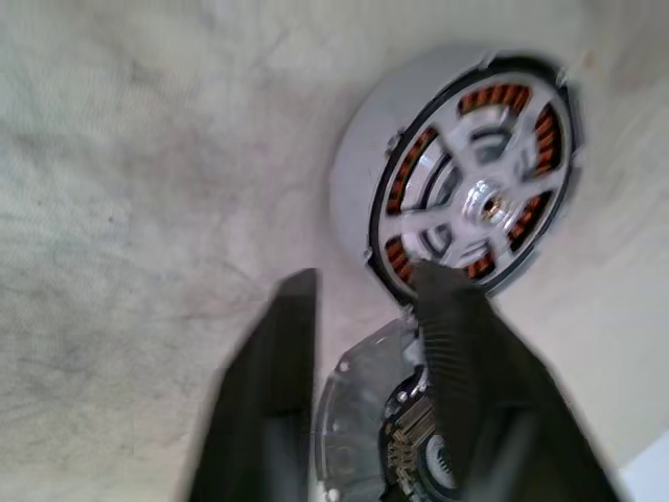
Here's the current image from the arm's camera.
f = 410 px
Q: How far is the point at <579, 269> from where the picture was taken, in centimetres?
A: approximately 25.9 centimetres
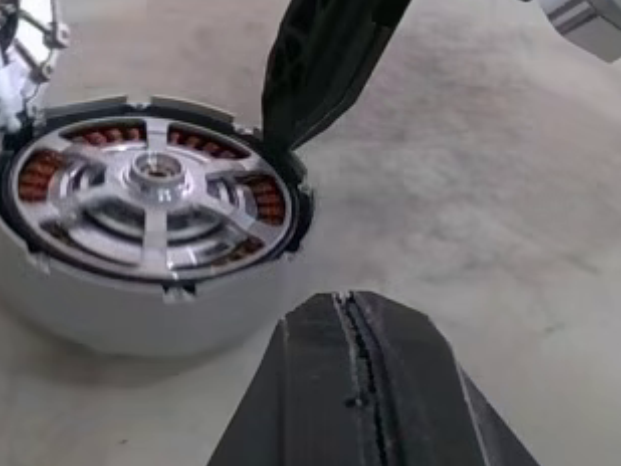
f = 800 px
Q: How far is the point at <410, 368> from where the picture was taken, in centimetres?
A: approximately 7.4 centimetres
